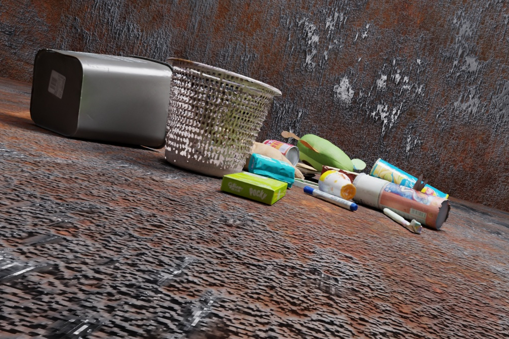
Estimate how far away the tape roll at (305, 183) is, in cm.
112.9
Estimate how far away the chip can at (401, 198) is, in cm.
103.6
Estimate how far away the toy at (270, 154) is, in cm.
117.3
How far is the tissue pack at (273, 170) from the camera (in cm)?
103.7
